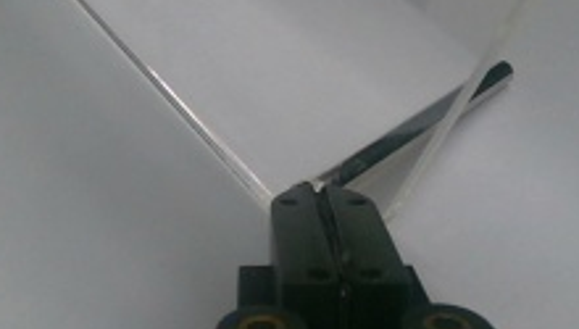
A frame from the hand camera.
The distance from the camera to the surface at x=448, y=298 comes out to 11.8 centimeters.
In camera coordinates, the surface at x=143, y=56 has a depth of 14.8 centimeters.
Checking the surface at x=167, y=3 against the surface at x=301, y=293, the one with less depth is the surface at x=301, y=293.
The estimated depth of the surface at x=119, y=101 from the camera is 14.0 centimeters.
